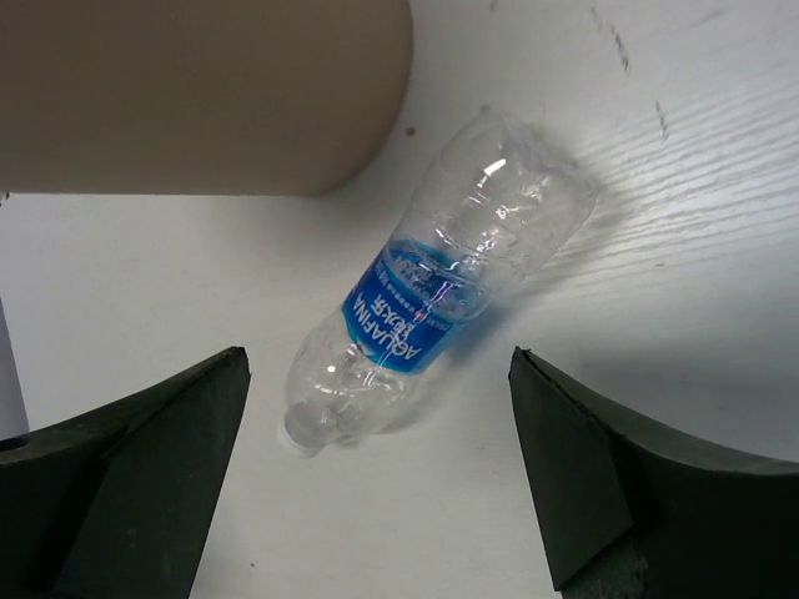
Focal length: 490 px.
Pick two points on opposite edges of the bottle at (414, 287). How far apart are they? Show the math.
True size ≈ 22.0 cm
Endpoints: (278, 428), (551, 147)
Size in the image = √((551 − 278)² + (428 − 147)²) = 392 px
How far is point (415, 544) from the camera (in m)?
0.30
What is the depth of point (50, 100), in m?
0.15
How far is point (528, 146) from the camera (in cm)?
19.0
